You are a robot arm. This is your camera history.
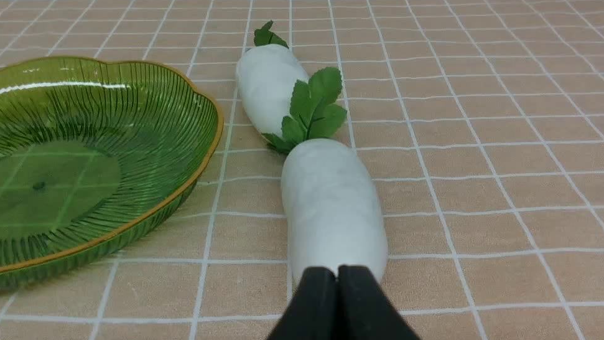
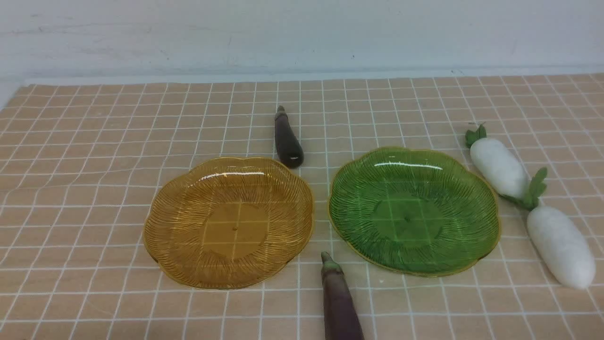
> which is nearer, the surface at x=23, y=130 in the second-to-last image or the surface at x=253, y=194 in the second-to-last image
the surface at x=253, y=194 in the second-to-last image
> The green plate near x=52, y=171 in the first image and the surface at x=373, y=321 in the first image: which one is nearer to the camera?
the surface at x=373, y=321 in the first image
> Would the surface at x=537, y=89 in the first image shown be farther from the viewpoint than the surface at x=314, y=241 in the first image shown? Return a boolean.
true
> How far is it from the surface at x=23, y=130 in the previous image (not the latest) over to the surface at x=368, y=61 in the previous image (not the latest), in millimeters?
306 millimeters
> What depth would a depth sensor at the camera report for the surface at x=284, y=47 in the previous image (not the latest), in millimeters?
452 millimeters
